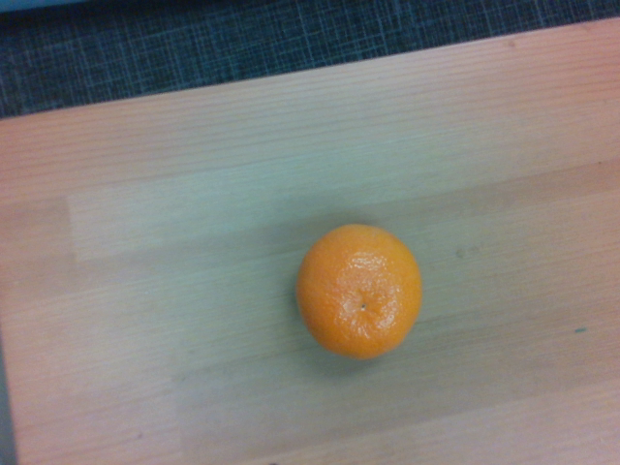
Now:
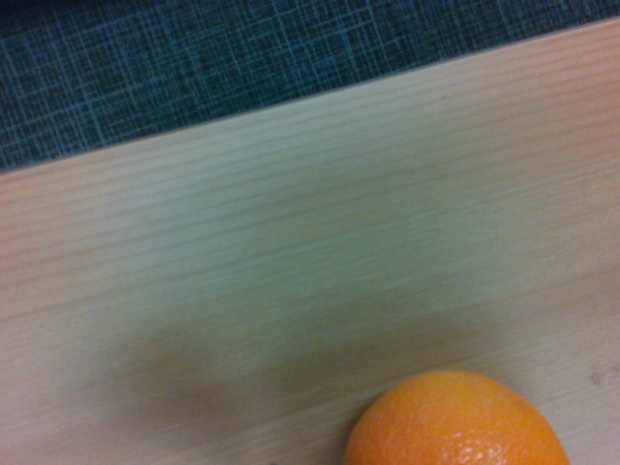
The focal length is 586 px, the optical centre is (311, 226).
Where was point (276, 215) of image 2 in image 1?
[274, 138]
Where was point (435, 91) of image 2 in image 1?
[374, 73]
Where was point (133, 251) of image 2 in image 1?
[189, 151]
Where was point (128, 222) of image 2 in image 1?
[188, 134]
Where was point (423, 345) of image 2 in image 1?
[355, 223]
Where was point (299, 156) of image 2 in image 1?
[290, 105]
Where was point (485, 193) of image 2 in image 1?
[400, 136]
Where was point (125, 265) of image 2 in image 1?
[184, 159]
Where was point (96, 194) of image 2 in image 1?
[172, 116]
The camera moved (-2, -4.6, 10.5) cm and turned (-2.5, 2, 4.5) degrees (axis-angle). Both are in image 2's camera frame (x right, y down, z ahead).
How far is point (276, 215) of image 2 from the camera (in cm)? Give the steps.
Match in image 1: (274, 138)
Lens distortion: small
Corrected for the turn = (274, 138) rotated by (2.5, -2, -4.5) degrees = (245, 115)
Shift in y = 115 - 215 = -100 px
Pixels from centre = 115 - 226 = -111 px
Depth = (focal length * move down - pixels from centre * move ahead) / shift = (586 * (-4.6) - (-111) * 10.5) / (-100) = (-2695.6 - (-1165.5)) / (-100) = -1530.1 / (-100) = 15.3 cm
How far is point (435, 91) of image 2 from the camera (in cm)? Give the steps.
Match in image 1: (374, 73)
Lens distortion: small
Corrected for the turn = (374, 73) rotated by (2.5, -2, -4.5) degrees = (341, 42)
Shift in x = 341 - 435 = -94 px
Pixels from centre = 341 - 311 = 30 px
Depth = (focal length * move right - pixels from centre * move ahead) / shift = (586 * (-2) - 30 * 10.5) / (-94) = (-1172 - 315) / (-94) = -1487 / (-94) = 15.8 cm
